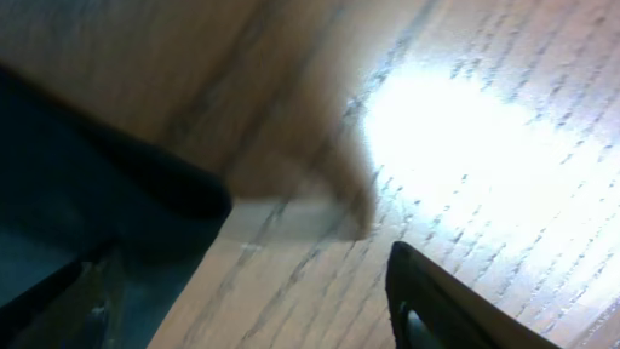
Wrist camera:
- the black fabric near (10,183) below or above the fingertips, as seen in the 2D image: Above
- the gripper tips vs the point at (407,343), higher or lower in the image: Higher
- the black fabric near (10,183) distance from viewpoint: 9.8 cm
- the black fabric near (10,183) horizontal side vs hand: Left
